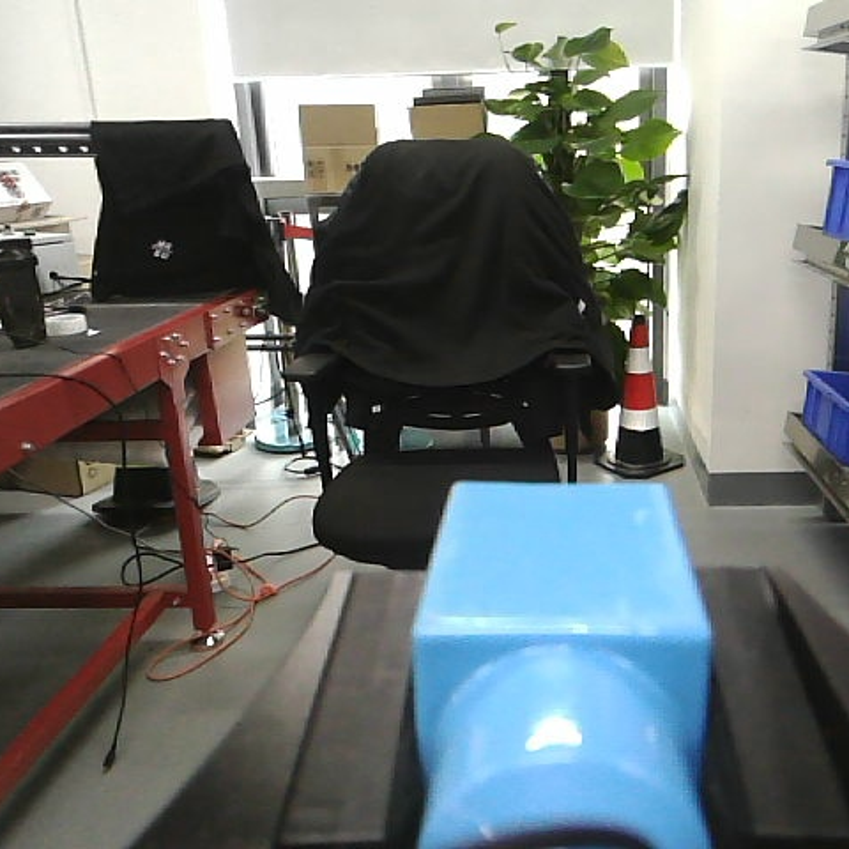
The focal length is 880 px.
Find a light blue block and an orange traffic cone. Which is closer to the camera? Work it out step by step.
Light blue block: at (563, 619), depth ~ 8.2 cm
Orange traffic cone: at (641, 407), depth ~ 280.2 cm
Comparison: 8.2 < 280.2
Closer to the camera: light blue block
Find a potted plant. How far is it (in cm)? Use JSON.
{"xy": [589, 124], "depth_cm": 274.4}
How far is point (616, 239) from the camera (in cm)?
284.7
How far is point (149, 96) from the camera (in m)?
2.943
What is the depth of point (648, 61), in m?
2.912
